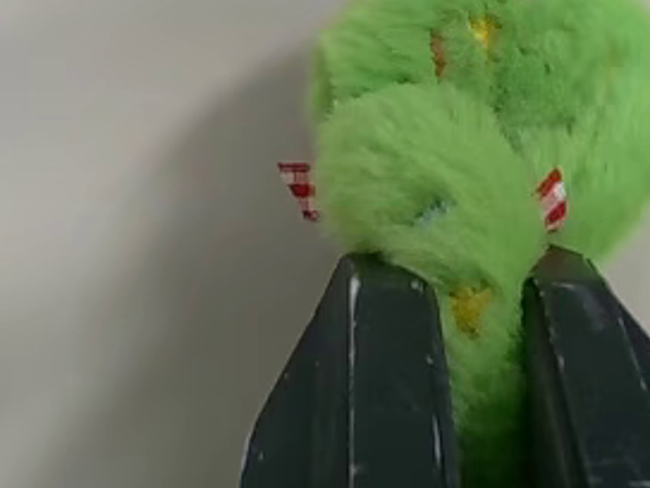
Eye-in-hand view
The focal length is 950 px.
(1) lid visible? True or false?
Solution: false
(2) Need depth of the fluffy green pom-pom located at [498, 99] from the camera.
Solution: 9.9 cm
